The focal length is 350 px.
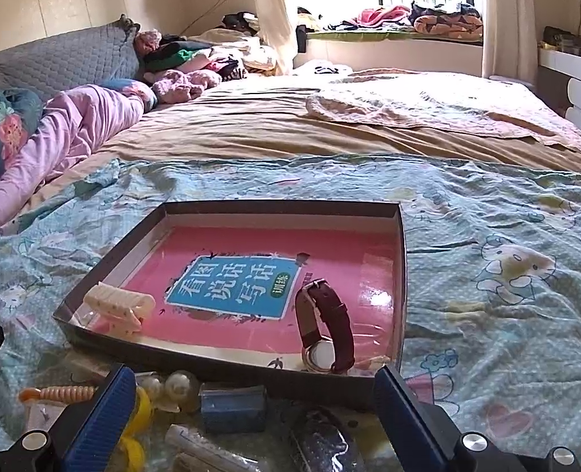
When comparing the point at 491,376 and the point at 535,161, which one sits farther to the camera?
the point at 535,161

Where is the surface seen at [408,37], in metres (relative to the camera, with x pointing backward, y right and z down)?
(-2.337, 0.955, -1.576)

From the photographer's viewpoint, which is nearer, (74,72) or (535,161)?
(535,161)

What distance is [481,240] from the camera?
343mm

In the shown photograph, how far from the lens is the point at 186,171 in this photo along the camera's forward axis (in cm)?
64.6

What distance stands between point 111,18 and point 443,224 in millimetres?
2542

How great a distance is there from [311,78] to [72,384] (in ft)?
4.936

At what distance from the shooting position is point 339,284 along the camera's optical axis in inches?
12.57

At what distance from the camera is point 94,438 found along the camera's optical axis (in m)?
0.070

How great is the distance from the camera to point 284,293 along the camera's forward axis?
31.6 cm

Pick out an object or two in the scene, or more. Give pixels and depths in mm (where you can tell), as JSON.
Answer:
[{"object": "dark beaded pouch", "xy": [328, 453], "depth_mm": 165}, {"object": "watch", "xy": [322, 328]}, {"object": "blue block", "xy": [232, 407], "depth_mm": 194}, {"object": "cream hair clip", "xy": [117, 309], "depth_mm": 273}, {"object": "wrapped white clip", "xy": [217, 462], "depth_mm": 166}, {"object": "shallow box", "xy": [401, 268], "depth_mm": 292}]

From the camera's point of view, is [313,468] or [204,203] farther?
[204,203]

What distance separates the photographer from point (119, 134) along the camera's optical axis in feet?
3.839

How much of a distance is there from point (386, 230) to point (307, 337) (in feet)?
0.587

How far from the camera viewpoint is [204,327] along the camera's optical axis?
0.953 ft

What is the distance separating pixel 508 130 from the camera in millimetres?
682

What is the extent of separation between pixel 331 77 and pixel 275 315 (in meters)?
1.419

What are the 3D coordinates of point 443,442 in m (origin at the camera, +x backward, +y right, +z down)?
(-0.070, 0.040, 0.049)
